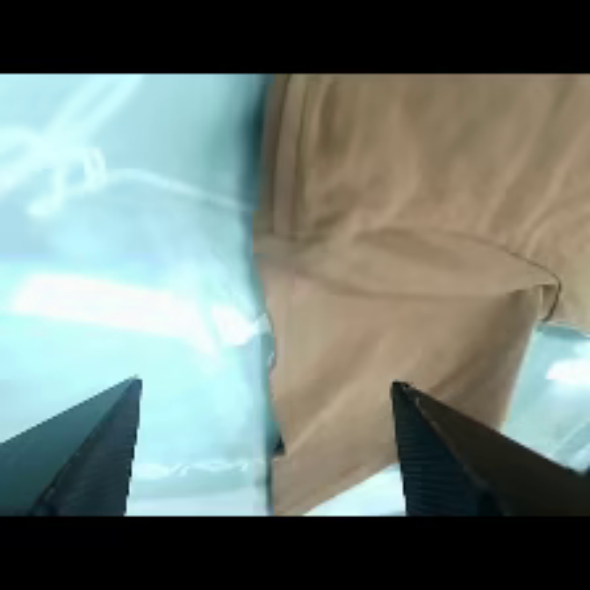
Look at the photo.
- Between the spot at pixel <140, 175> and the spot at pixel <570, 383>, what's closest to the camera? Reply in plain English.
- The spot at pixel <140, 175> sits closer.
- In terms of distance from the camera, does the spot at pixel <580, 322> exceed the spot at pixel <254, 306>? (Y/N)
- Y.
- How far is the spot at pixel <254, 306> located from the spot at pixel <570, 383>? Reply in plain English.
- About 36.6 cm, straight-line.
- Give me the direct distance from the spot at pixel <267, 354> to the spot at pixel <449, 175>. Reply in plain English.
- About 10.1 cm.
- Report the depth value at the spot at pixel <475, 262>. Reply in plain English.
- The depth is 29.5 cm.
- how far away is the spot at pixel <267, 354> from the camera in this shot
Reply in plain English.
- Depth: 26.3 cm.
